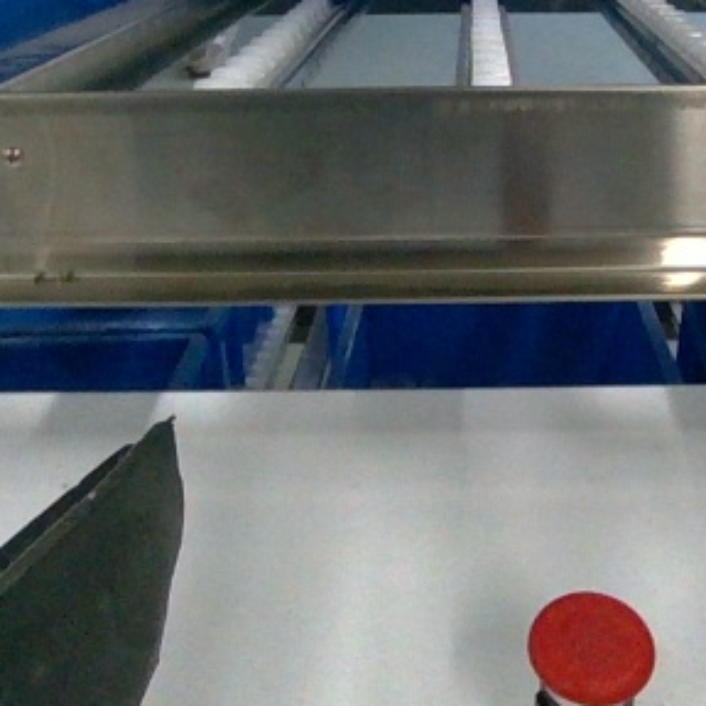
distance camera to the red button at (594, 650) - 0.296 meters
width across the red button at (594, 650) - 0.038 meters
